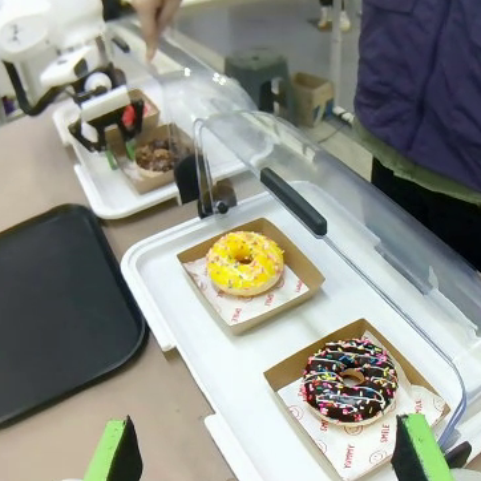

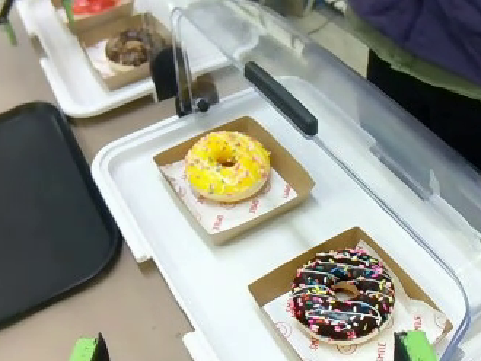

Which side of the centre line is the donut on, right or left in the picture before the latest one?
right

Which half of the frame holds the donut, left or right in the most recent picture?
right

